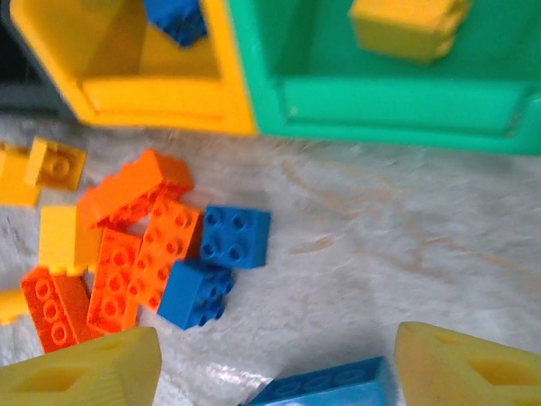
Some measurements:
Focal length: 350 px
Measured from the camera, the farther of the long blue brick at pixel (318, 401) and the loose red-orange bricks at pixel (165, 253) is the loose red-orange bricks.
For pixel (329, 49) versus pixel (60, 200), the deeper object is pixel (60, 200).
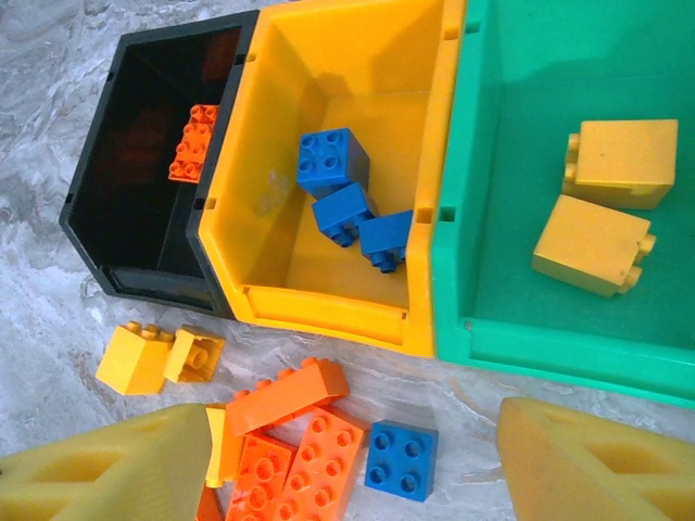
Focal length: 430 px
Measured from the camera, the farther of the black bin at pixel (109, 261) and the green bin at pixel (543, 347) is the black bin.
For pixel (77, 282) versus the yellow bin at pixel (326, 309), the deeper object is pixel (77, 282).
